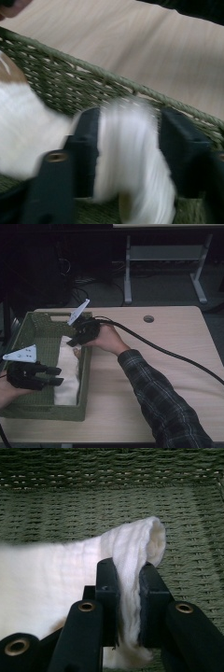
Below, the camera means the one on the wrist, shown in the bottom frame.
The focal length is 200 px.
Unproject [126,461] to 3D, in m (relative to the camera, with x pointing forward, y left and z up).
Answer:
(0.266, -0.019, 0.129)

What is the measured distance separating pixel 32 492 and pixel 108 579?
269mm

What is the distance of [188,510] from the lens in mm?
289

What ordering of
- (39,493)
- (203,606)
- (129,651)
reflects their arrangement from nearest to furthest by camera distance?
(129,651)
(203,606)
(39,493)

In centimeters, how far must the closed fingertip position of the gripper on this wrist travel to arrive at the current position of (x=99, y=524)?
17.1

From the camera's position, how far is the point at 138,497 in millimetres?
298

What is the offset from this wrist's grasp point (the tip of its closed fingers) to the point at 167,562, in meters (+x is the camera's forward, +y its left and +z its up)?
(0.136, -0.063, 0.004)

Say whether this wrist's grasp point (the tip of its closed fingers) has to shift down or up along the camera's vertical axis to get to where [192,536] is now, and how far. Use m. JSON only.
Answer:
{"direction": "up", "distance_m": 0.037}

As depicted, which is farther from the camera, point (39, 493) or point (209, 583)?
point (39, 493)

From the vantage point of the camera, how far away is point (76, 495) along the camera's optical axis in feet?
0.969

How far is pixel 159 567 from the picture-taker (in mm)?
245

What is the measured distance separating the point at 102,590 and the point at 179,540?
216 mm

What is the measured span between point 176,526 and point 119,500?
8.8 cm

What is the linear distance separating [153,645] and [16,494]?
11.65 inches

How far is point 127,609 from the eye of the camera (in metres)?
0.078

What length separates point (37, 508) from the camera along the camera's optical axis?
0.281 m

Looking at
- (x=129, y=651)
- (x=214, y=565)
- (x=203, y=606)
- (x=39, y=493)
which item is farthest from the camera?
(x=39, y=493)

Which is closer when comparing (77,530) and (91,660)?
(91,660)

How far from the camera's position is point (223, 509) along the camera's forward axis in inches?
11.30

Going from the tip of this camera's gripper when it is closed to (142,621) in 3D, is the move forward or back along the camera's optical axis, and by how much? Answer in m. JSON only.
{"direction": "back", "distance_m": 0.037}

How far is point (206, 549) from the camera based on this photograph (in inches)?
10.17

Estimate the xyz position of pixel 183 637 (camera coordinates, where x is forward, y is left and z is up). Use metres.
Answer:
(0.056, -0.019, -0.021)

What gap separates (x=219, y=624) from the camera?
21.4 centimetres

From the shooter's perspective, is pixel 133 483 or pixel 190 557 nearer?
pixel 190 557

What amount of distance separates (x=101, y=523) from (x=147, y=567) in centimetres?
19.7

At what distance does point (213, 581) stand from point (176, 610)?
19.6cm

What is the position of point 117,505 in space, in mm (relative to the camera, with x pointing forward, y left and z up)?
(290, -7, 78)
